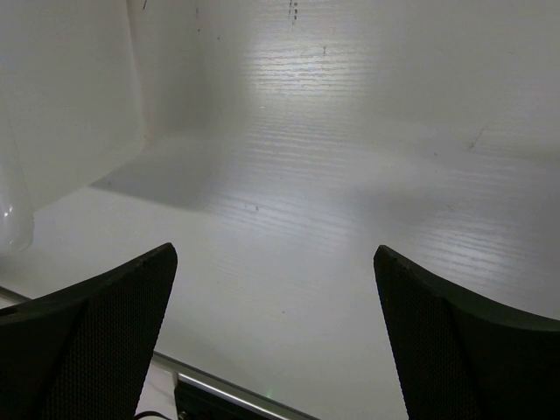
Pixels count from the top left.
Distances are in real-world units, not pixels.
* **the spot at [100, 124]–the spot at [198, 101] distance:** 7.0 cm
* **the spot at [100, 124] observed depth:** 23.8 cm
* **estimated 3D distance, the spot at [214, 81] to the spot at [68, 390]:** 21.4 cm
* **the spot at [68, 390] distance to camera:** 7.7 cm
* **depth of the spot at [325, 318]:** 27.7 cm
